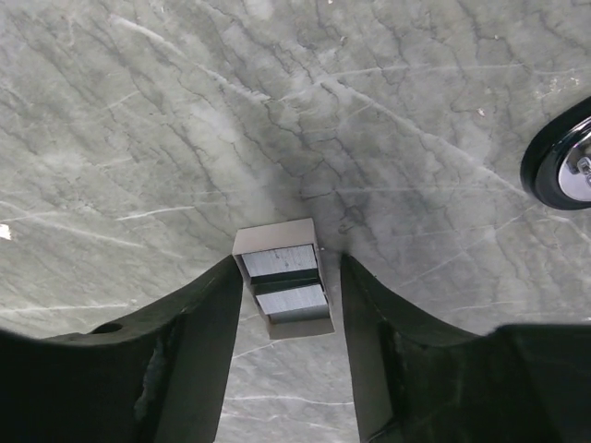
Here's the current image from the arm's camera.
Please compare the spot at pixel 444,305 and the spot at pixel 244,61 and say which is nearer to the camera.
the spot at pixel 244,61
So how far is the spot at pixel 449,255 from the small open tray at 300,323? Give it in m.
0.068 metres
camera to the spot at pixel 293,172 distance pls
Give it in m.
0.126 metres
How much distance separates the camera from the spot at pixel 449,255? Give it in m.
0.148 metres
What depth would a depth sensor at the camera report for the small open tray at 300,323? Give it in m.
0.156 metres
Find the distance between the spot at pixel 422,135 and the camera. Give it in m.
0.117 metres
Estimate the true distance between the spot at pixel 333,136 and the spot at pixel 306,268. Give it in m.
0.049 metres
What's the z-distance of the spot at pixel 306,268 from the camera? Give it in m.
0.134 metres
